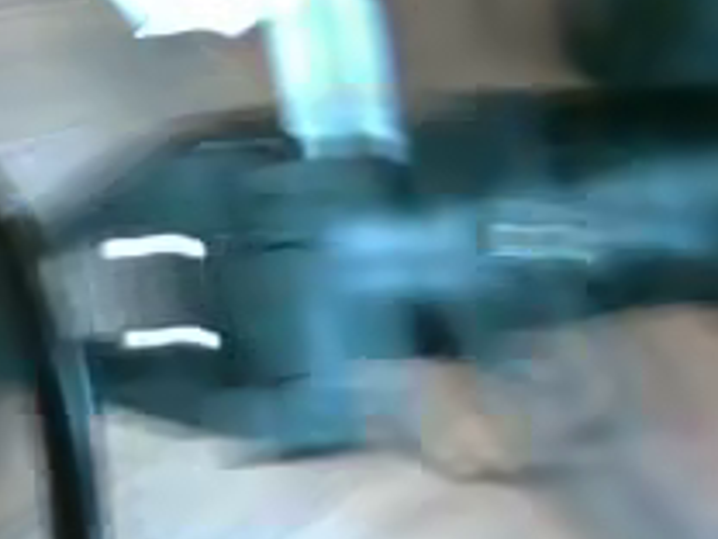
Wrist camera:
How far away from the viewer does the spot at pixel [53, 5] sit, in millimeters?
Its depth is about 347 mm.
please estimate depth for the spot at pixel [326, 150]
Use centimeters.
Around 24 cm.
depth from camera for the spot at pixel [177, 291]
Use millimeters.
I'd estimate 236 mm.
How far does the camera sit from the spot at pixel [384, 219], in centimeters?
I'd say 24 cm.
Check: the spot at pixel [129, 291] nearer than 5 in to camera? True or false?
false
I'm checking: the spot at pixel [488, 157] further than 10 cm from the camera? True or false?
true
